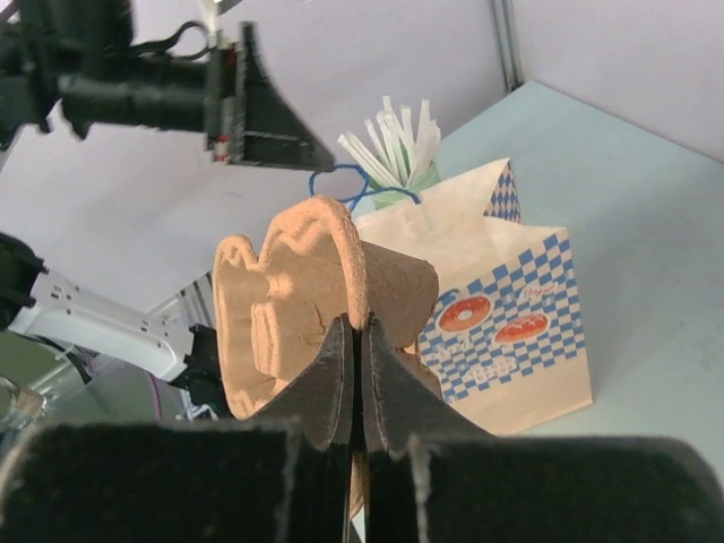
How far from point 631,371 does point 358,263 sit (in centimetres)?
55.0

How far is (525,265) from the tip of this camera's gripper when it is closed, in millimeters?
277

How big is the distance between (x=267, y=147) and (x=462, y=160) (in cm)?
60.2

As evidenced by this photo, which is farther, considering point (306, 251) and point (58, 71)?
point (58, 71)

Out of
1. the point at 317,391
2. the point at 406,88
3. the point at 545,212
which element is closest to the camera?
the point at 317,391

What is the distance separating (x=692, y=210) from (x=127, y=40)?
707mm

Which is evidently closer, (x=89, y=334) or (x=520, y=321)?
(x=520, y=321)

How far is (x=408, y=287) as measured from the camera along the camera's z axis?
0.179m

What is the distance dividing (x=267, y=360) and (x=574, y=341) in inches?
14.79

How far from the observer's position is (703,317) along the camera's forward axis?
57.4 cm

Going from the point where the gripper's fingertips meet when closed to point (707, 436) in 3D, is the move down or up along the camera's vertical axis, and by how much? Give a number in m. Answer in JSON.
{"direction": "down", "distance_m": 0.154}

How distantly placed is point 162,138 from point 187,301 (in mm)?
312

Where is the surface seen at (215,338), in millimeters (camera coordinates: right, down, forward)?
(-200, 92, 666)

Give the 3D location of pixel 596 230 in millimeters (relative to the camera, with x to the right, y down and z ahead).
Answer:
(340, -60, 703)

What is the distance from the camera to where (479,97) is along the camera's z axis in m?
1.018

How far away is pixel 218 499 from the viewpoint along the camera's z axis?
3.1cm

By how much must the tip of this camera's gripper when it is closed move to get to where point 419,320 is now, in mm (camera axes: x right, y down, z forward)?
(23, 2, 39)

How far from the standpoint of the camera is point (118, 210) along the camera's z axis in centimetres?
82.1

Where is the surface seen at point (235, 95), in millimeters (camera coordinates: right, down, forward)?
(-92, -128, 355)

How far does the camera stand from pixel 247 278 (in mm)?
203

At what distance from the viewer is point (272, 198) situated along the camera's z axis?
3.072 ft

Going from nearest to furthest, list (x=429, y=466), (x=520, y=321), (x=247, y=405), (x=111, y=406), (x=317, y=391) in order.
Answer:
1. (x=429, y=466)
2. (x=317, y=391)
3. (x=247, y=405)
4. (x=520, y=321)
5. (x=111, y=406)

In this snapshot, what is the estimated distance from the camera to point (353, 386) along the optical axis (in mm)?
97

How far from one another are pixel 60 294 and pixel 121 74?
29.7cm

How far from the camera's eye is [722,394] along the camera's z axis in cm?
51.8

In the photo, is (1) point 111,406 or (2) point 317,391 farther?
(1) point 111,406

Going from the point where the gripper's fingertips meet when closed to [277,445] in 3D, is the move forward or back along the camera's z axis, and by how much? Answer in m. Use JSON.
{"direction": "back", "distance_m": 0.116}
